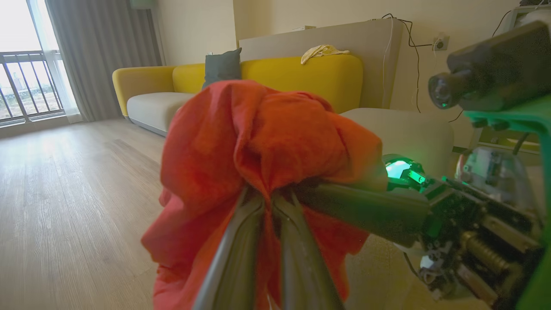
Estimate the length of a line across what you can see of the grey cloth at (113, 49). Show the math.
Physical size: about 117.8 cm
Edge pixels: (64, 63), (155, 38)
Apparent size = sqrt((155 - 64)^2 + (63 - 38)^2) = 94 px
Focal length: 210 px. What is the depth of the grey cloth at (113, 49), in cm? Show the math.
Distance = focal length * physical size / apparent size = 210 * 117.8 / 94 = 263.2 cm
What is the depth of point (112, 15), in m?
2.64
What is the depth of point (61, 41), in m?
2.32
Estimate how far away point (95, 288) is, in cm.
61.8
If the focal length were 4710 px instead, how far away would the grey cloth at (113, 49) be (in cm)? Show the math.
Distance = focal length * physical size / apparent size = 4710 * 117.8 / 94 = 5902.5 cm
